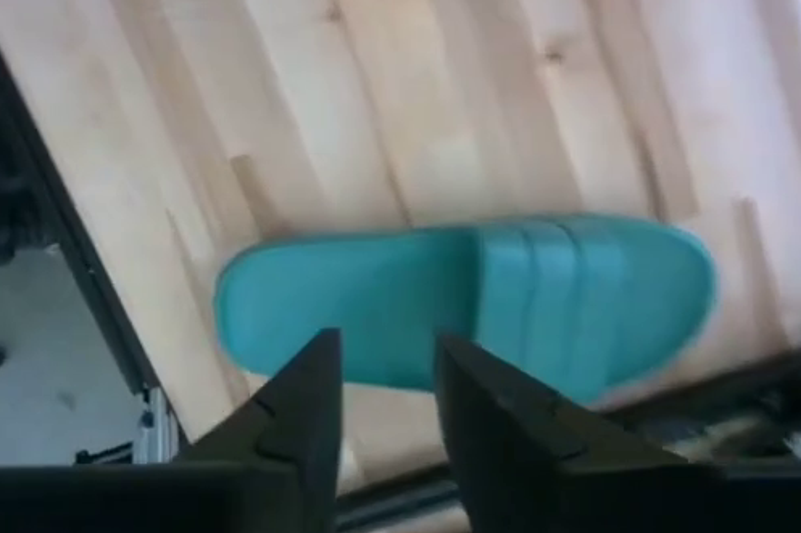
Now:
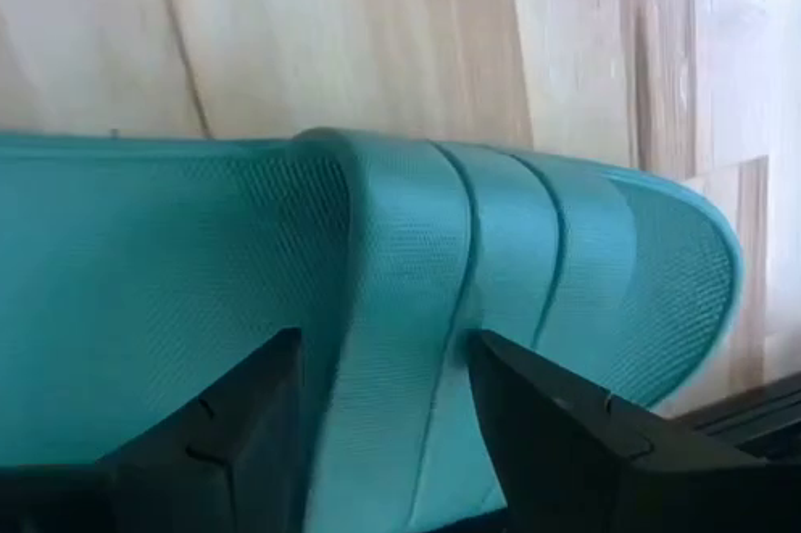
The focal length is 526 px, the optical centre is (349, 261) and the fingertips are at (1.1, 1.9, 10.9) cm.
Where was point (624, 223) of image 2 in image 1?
[616, 255]
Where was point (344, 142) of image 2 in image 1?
[473, 230]
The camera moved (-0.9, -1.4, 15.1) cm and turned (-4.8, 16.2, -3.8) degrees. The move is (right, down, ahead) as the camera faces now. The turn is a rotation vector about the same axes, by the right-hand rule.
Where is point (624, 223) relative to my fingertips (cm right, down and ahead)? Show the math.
Same point in image 1: (616, 255)
Lens distortion: small
Without the rotation = (616, 255) rotated by (4.8, -16.2, 3.8) degrees = (450, 225)
Parallax in x = 450 - 624 = -174 px
Pixels from centre = 450 - 349 = 101 px
Depth = (focal length · move right - pixels from centre · move ahead) / parallax = (526 · (-0.9) - 101 · 15.1) / (-174) = (-473.4 - 1525.1) / (-174) = -1998.5 / (-174) = 11.5 cm
Right of the camera = (x - centre x) · depth / focal length = (624 - 349) · 11.5 / 526 = 6.0 cm
Down from the camera = (y - centre y) · depth / focal length = (223 - 261) · 11.5 / 526 = -0.8 cm
From the fingertips = (right, down, depth) - fingertips = (6.0, -0.8, 11.5) - (1.1, 1.9, 10.9) = (4.9, -2.7, 0.6) cm
Is that point where the fingertips would close? no
